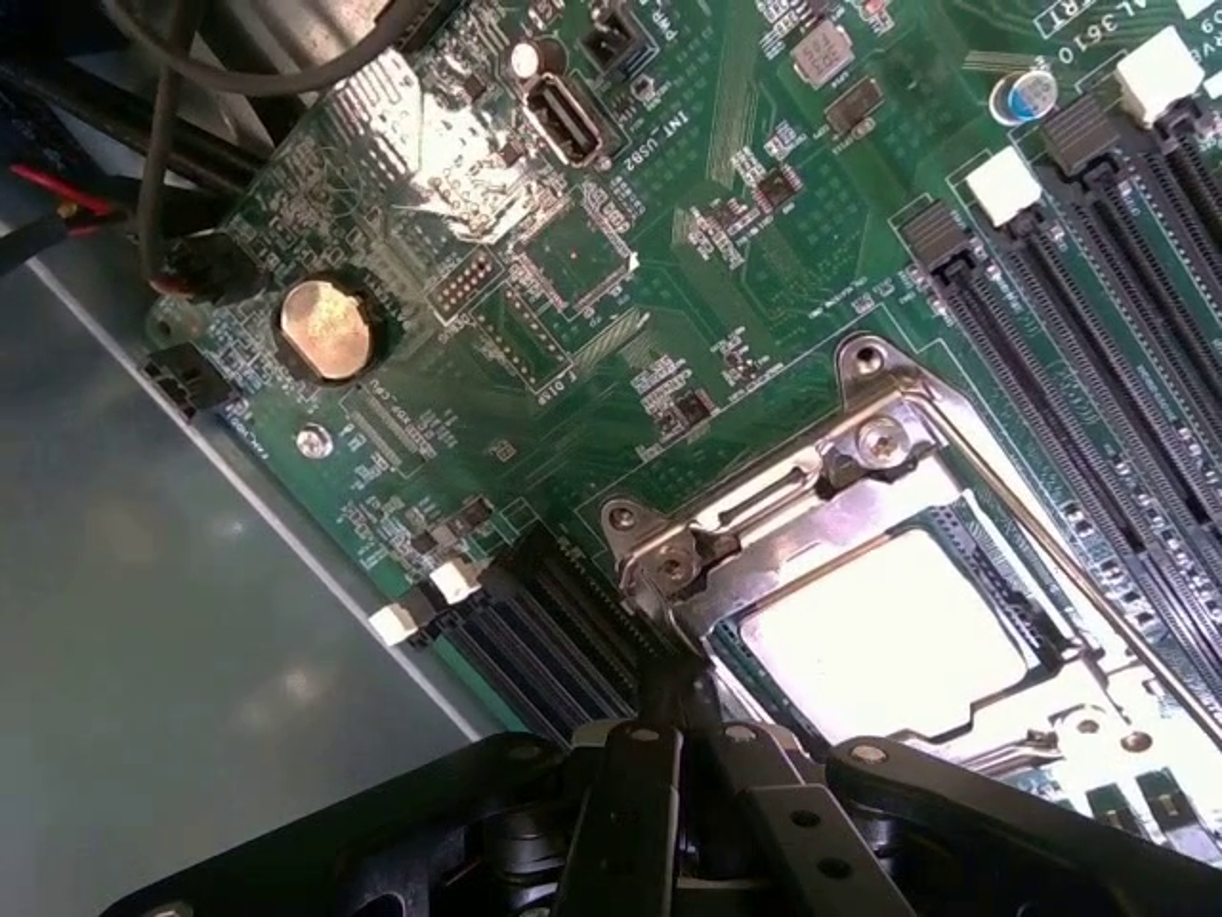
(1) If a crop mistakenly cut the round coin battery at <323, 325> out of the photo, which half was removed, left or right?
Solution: Left
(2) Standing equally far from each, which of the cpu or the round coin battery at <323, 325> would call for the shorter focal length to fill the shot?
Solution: The cpu
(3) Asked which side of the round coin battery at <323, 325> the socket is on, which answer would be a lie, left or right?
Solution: Left
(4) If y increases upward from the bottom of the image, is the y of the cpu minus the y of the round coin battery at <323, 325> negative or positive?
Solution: Negative
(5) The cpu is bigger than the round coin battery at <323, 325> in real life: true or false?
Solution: True
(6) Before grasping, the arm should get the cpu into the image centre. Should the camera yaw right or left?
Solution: Right
